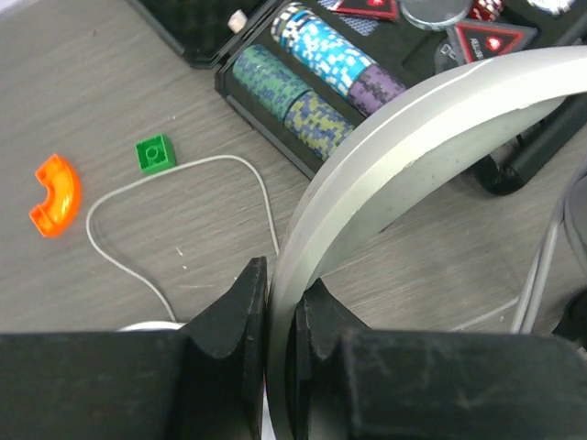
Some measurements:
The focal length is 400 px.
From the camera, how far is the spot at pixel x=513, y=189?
33.7 centimetres
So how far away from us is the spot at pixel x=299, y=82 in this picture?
33.7 centimetres
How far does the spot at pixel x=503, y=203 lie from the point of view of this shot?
35.3 centimetres
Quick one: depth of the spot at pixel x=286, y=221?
38.5 centimetres
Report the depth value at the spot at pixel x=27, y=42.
47.8 centimetres
